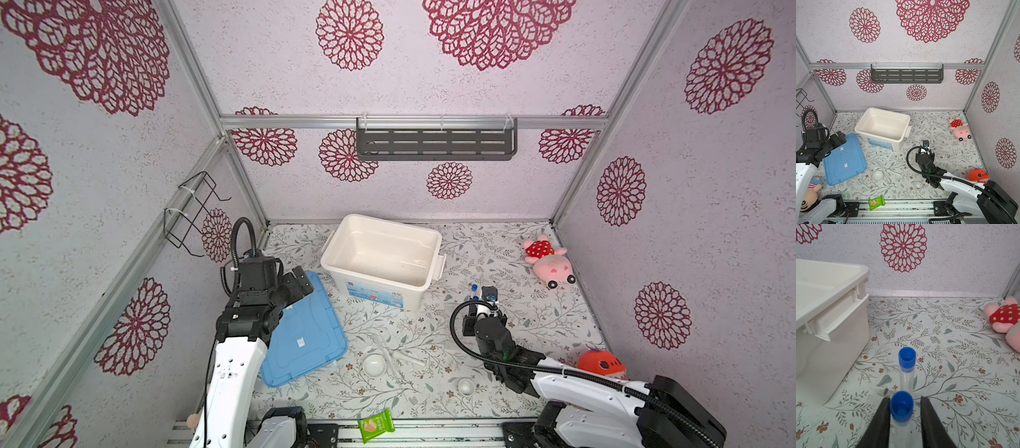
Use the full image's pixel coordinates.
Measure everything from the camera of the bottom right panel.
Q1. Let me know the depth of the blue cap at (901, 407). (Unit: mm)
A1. 81 mm.

